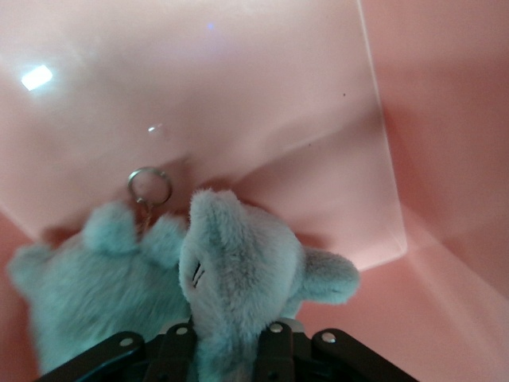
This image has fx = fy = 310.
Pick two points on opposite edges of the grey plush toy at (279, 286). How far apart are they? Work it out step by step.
Real span ≈ 8.4 cm
Endpoints: (181, 286), (357, 286)
Span in the image = 357 − 181 = 176 px
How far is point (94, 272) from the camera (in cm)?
14.4
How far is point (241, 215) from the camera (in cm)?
13.7
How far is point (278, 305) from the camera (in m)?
0.126
